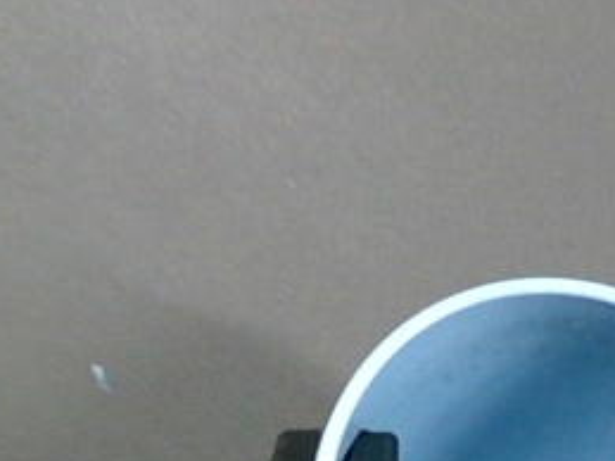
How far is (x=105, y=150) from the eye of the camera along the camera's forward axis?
0.293 m

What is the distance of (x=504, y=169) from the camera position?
11.10 inches

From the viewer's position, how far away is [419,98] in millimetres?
287

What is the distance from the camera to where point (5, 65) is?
299 millimetres

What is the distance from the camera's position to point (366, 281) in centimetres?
28.1

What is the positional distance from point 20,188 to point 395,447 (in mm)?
179

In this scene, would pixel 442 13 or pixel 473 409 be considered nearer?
pixel 473 409

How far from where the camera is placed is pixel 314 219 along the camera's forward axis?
11.23 inches

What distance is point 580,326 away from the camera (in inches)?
6.66

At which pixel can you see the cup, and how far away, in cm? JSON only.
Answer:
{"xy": [609, 459], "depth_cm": 19.0}

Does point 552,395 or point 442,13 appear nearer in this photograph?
point 552,395

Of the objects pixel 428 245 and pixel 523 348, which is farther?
pixel 428 245

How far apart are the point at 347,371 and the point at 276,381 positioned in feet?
0.070

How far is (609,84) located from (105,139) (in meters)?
0.159

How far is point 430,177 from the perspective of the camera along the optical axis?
28.4 centimetres

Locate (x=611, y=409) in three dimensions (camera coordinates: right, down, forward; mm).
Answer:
(61, 36, 182)

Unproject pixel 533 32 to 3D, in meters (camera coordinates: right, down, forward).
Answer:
(0.072, -0.063, 0.286)
